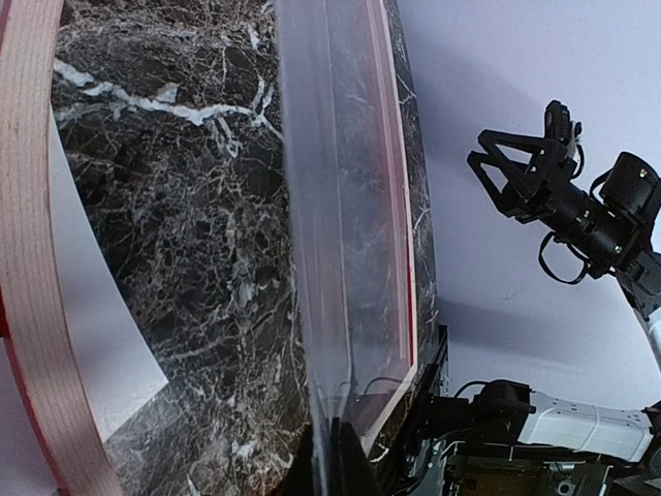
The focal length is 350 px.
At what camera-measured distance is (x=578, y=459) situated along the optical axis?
20.09 inches

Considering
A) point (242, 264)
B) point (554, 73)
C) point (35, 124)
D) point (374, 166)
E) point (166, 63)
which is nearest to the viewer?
point (35, 124)

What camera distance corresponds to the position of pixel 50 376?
0.08 meters

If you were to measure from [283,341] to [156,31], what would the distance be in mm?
165

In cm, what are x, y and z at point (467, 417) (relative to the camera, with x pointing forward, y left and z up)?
(40.0, -19.0, -21.9)

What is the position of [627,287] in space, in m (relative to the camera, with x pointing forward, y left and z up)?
(0.288, -0.339, -0.042)

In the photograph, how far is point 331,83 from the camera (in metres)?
0.25

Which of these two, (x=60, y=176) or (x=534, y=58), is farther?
(x=534, y=58)

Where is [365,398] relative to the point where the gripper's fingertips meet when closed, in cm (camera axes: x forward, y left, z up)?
(18.7, -3.4, -7.1)

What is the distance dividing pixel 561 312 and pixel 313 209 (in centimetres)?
53.4

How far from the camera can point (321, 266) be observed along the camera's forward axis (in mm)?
230

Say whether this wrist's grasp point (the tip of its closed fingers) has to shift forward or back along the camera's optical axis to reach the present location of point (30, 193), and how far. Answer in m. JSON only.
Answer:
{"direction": "back", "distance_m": 0.018}

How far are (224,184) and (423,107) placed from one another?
50.9 cm

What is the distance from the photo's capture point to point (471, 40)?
0.49 meters

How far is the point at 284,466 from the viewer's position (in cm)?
18.2

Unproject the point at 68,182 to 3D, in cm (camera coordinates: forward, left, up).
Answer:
(9.0, 7.9, 2.1)

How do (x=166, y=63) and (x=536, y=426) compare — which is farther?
(x=536, y=426)

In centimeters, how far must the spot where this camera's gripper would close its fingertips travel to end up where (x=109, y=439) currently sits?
7.7

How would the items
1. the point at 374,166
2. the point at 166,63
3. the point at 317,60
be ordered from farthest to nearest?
1. the point at 374,166
2. the point at 317,60
3. the point at 166,63

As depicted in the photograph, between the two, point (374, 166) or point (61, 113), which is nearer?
point (61, 113)

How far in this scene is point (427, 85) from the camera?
549mm

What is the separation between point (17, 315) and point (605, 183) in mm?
467

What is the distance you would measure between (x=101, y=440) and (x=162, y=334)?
0.05 metres

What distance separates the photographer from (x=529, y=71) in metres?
0.46

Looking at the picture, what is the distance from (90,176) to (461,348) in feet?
2.16

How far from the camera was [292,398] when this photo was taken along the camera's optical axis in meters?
0.19

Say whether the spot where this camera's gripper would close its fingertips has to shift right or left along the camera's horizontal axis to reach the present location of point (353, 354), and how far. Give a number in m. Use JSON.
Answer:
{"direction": "right", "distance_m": 0.022}
